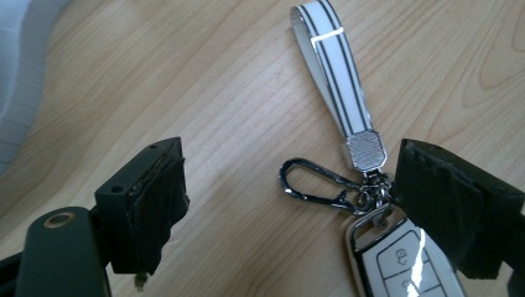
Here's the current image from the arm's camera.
Question: Estimate the physical length of the metal clip located at (339, 202) from the picture.
[A] 86 mm
[B] 45 mm
[C] 164 mm
[D] 314 mm
Answer: B

Question: how far is it the metal clip located at (339, 202) to the fob located at (401, 267)
[A] 17 mm
[B] 35 mm
Answer: B

